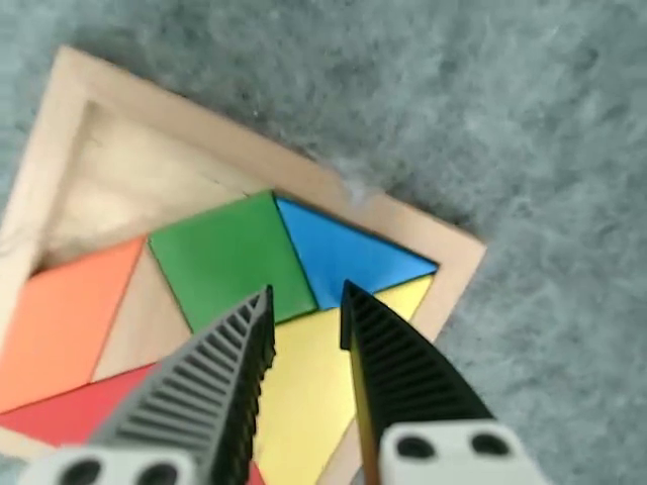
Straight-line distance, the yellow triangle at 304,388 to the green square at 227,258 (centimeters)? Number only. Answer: 4.5
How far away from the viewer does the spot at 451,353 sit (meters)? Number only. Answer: 0.142
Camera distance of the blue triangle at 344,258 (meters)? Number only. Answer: 0.126
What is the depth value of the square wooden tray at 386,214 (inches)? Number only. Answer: 4.9
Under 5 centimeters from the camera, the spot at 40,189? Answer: No
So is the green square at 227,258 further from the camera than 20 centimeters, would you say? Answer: No
